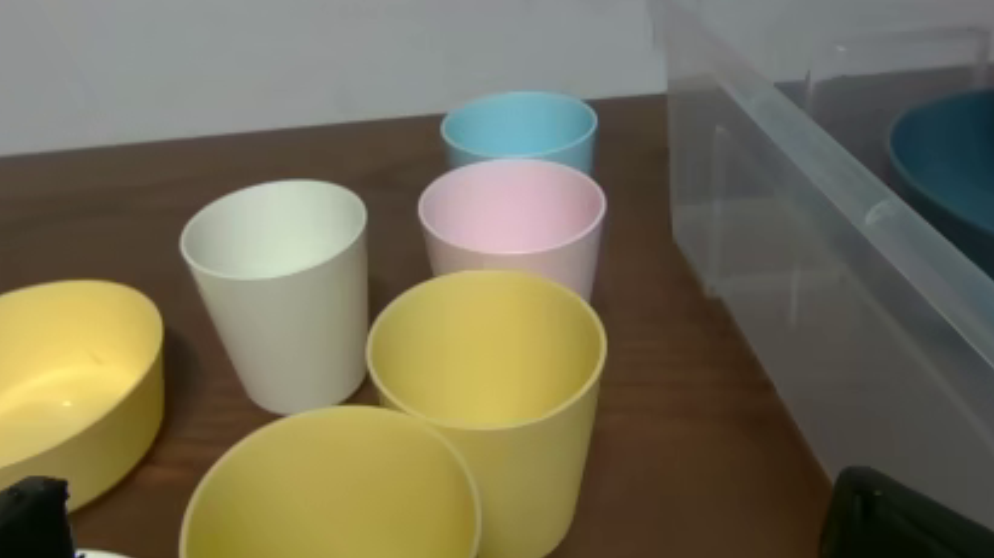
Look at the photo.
Query: Report fingertip-to-bowl @ (15,394) range. Tell me briefly.
Result: The fingertips are 338 millimeters from the bowl @ (15,394).
Query: Does the yellow cup @ (487,344) sit on the left-hand side of the gripper in this picture?
Result: no
Query: Left or right of the claw is the pink cup @ (513,211)? Tell me briefly.
Result: The answer is right.
Query: How far is the pink cup @ (513,211) beyond where the jaws currently end, along the gripper axis? Tell me briefly.
Result: Approximately 254 millimeters.
